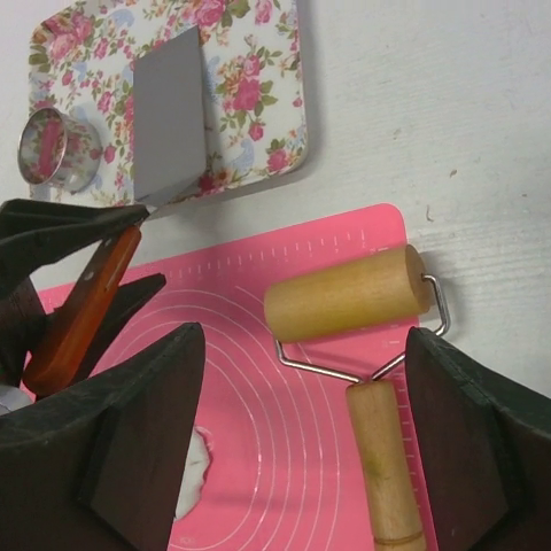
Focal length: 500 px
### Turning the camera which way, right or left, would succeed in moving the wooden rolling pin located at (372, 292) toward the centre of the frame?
right

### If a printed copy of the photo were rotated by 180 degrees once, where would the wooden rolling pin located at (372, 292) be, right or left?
left

